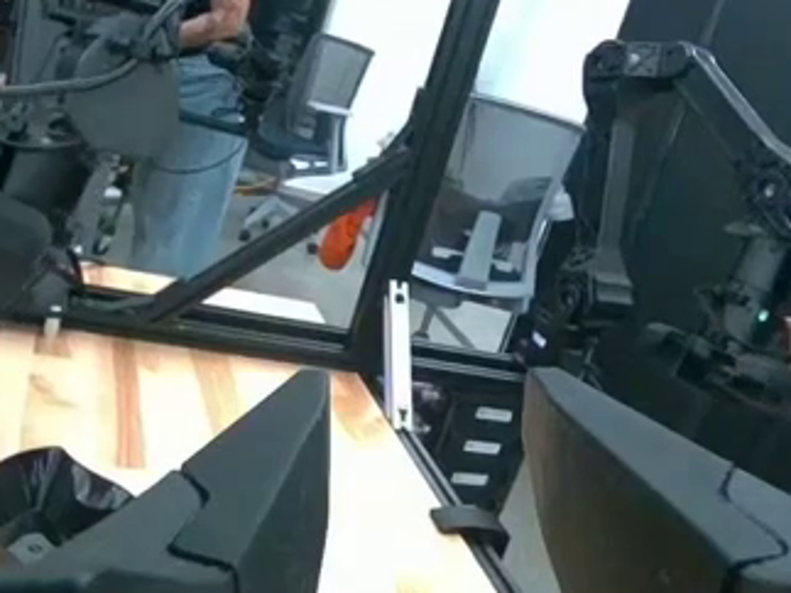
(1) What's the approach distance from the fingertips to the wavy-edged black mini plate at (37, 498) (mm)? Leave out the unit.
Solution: 294
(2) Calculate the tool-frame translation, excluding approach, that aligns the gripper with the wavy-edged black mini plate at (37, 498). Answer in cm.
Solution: left by 20.1; down by 22.8
